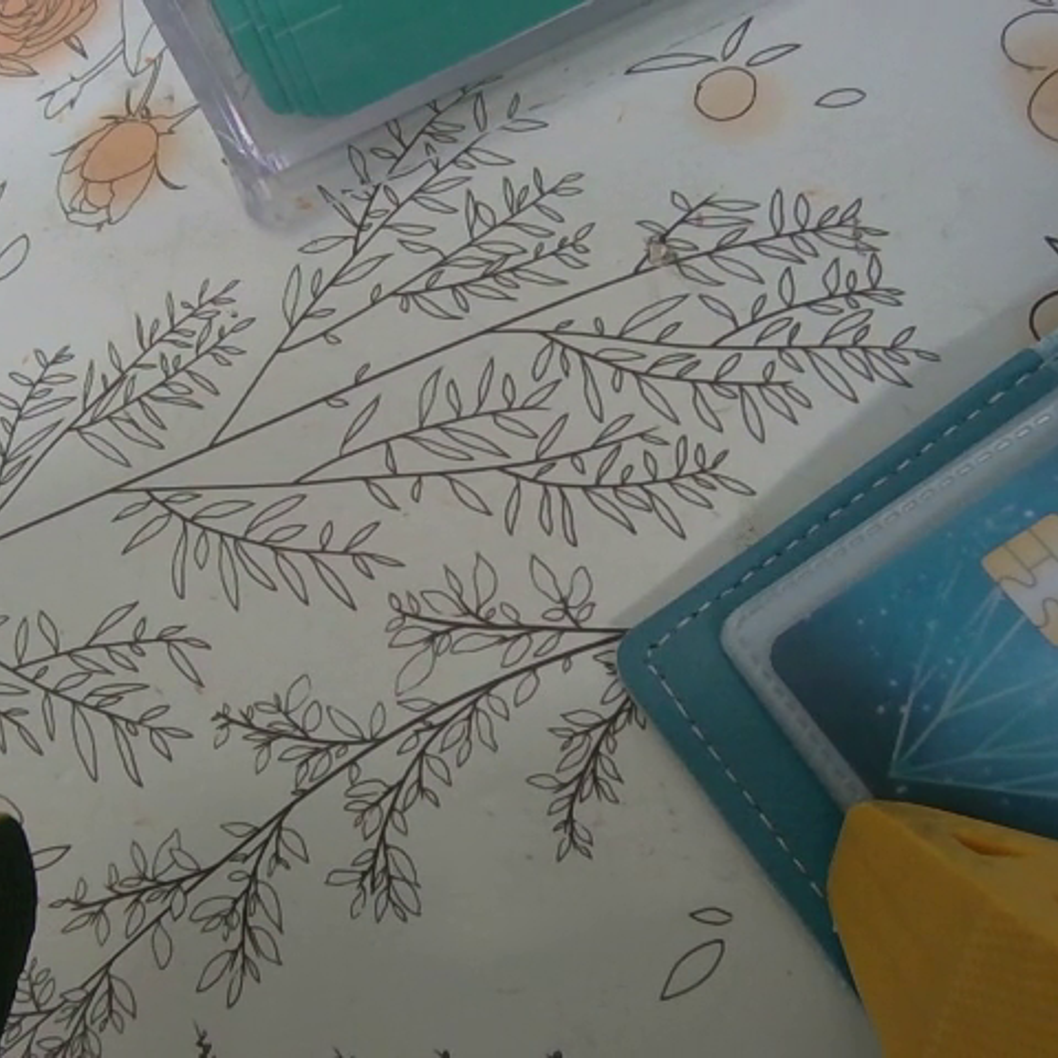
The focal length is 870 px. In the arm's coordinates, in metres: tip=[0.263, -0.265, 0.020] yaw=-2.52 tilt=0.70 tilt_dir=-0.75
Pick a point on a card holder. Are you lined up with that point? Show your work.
Card holder: pixel (699, 662)
Going straight down, the gripper lands at: (450, 839)
Gap right in the picture ≈ 0.031 m
Gap up in the picture ≈ 0.021 m
Picture right, in the arm's axes = (cos(yaw), sin(yaw)) = (cos(-2.52), sin(-2.52)) = (-0.813, -0.582)
Picture up, in the arm's axes = (-sin(yaw), cos(yaw)) = (0.582, -0.813)
Move = gap right × picture right + gap up × picture up = 0.031 × (-0.813, -0.582) + 0.021 × (0.582, -0.813) = (-0.013, -0.035) m
New position = tip + move = (0.263, -0.265) + (-0.013, -0.035) = (0.250, -0.300) m
Distance to move = √((-0.013)² + (-0.035)²) = 0.037 m
Lined up (within 0.02 m)? 0.037 ≥ 0.02, so no
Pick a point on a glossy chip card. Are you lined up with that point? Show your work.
Glossy chip card: pixel (986, 662)
Going straight down, the gripper lands at: (450, 839)
Gap right in the picture ≈ 0.060 m
Gap up in the picture ≈ 0.020 m
Picture right, in the arm's axes = (cos(yaw), sin(yaw)) = (cos(-2.52), sin(-2.52)) = (-0.813, -0.582)
Picture up, in the arm's axes = (-sin(yaw), cos(yaw)) = (0.582, -0.813)
Move = gap right × picture right + gap up × picture up = 0.060 × (-0.813, -0.582) + 0.020 × (0.582, -0.813) = (-0.037, -0.051) m
New position = tip + move = (0.263, -0.265) + (-0.037, -0.051) = (0.226, -0.316) m
Distance to move = √((-0.037)² + (-0.051)²) = 0.063 m
Lined up (within 0.02 m)? 0.063 ≥ 0.02, so no
